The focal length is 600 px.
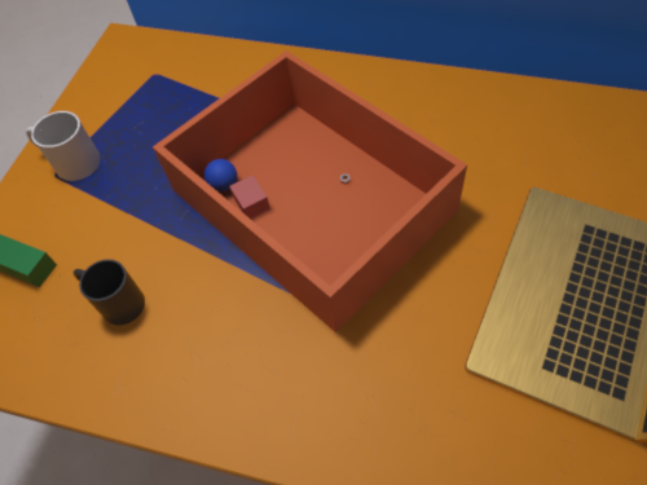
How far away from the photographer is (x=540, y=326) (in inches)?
34.30

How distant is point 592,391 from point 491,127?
19.73 inches

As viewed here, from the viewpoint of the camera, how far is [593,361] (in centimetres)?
83.7

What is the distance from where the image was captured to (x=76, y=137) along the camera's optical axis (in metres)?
1.03

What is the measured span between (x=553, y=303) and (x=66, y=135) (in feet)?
2.93

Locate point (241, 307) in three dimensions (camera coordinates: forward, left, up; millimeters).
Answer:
(938, 128, -101)

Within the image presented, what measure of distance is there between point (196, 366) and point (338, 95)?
19.65 inches

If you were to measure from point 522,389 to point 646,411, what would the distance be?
15.8cm

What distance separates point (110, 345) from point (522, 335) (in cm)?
61.4

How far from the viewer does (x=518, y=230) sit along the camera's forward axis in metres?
0.96

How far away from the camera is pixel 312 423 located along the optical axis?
2.743 feet

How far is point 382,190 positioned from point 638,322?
44.3 cm

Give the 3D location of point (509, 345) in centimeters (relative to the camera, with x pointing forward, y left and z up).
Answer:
(86.0, -26.7, -14.9)

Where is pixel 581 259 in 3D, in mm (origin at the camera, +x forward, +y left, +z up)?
(922, -401, -26)

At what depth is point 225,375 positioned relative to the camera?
88.2 cm

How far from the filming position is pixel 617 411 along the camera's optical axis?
0.80m

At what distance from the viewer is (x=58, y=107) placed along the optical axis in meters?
1.20

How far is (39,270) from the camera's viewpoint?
97.0 cm
